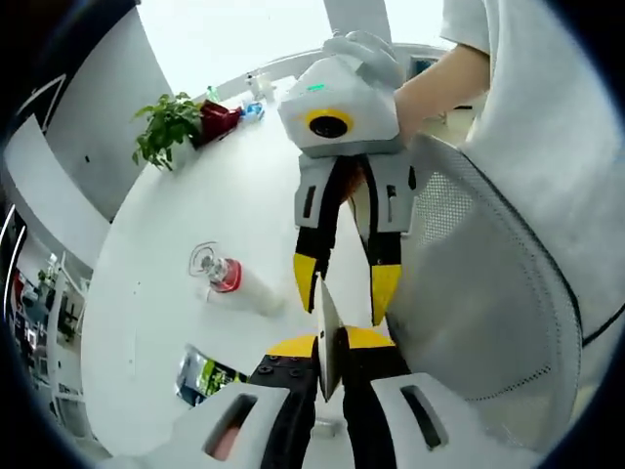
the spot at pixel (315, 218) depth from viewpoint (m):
0.161
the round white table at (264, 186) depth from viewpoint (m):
0.496
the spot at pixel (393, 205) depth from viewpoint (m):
0.137
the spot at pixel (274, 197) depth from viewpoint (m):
0.460
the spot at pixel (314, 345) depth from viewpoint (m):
0.094
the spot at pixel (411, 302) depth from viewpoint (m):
0.271
